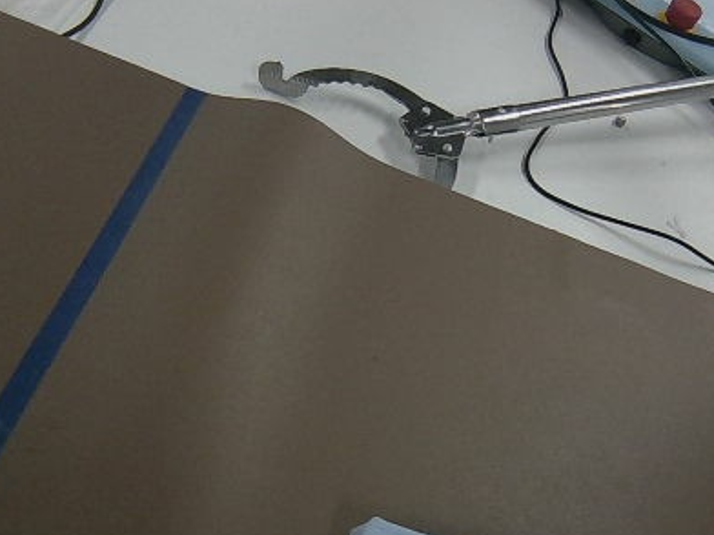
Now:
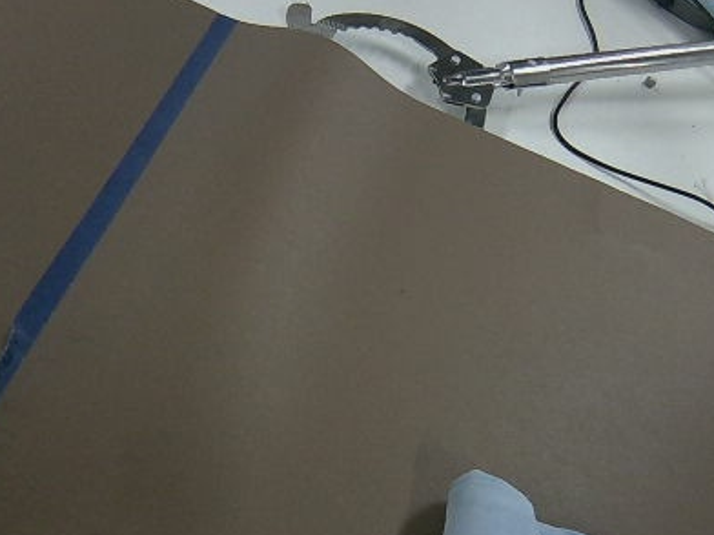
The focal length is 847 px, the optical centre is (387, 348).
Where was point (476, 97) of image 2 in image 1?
[447, 147]
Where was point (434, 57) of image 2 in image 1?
[405, 108]
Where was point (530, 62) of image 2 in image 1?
[500, 110]
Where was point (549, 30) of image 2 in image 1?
[519, 73]
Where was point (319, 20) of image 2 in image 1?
[291, 77]
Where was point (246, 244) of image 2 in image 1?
[220, 320]
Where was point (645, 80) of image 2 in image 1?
[615, 120]
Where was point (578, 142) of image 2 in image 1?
[550, 186]
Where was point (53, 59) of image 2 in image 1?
[26, 143]
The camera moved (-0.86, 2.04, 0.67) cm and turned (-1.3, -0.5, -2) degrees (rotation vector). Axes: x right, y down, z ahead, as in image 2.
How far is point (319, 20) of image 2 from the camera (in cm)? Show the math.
In image 1: (291, 77)
Lens distortion: small
Corrected for the turn = (291, 77) rotated by (1.3, 0.5, 2) degrees = (308, 53)
Shift in y = 53 - 20 = 33 px
Pixels from centre = 53 - 348 = -295 px
Depth = (focal length * move down - pixels from centre * move ahead) / shift = (847 * 2.04 - (-295) * 0.67) / 33 = (1727.88 - (-197.65)) / 33 = 1925.53 / 33 = 58.3 cm
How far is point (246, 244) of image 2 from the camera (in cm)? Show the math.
In image 1: (220, 320)
Lens distortion: small
Corrected for the turn = (220, 320) rotated by (1.3, 0.5, 2) degrees = (229, 295)
Shift in y = 295 - 244 = 51 px
Pixels from centre = 295 - 348 = -53 px
Depth = (focal length * move down - pixels from centre * move ahead) / shift = (847 * 2.04 - (-53) * 0.67) / 51 = (1727.88 - (-35.51)) / 51 = 1763.39 / 51 = 34.6 cm
